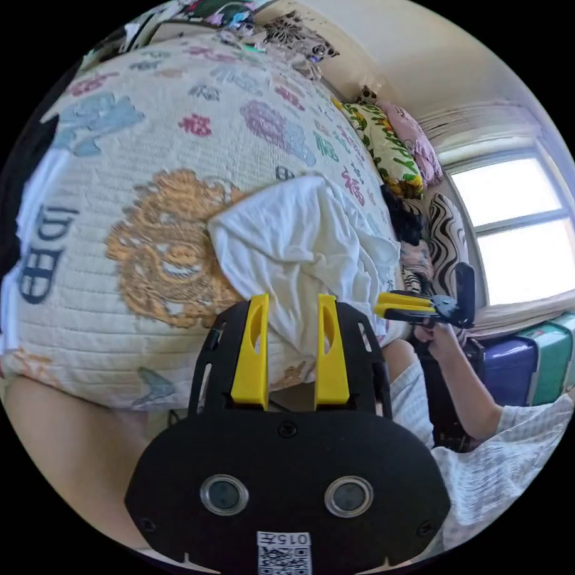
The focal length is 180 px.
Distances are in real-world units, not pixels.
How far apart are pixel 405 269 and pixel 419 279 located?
0.287 feet

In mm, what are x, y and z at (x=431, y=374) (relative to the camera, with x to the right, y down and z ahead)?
(629, 379, 554)

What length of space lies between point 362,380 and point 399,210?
3.141ft

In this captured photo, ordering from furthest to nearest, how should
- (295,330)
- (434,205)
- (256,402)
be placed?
(434,205) → (295,330) → (256,402)

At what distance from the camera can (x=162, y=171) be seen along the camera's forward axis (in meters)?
0.130

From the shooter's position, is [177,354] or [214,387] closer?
[214,387]

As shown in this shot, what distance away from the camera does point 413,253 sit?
2.299 feet

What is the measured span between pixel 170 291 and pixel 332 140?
24.10 inches

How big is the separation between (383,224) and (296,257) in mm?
535

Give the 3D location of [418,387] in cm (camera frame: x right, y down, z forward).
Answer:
(33.3, 25.2, 32.7)

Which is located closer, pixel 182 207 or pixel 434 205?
pixel 182 207

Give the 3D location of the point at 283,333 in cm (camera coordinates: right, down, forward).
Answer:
(-0.4, 5.1, 19.3)

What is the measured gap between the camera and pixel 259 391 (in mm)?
62

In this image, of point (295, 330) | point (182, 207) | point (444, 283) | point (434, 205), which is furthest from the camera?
point (434, 205)

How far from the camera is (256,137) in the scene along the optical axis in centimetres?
22.4

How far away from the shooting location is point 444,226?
73.8 cm

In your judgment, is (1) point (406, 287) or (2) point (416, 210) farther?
(2) point (416, 210)

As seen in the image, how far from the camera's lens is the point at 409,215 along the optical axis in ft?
2.313

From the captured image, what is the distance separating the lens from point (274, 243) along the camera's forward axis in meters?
0.203

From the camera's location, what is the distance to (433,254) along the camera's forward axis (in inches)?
29.36

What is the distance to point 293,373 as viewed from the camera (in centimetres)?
20.0

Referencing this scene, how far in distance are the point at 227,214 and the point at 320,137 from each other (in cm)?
43.4

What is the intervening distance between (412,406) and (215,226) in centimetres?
48.8
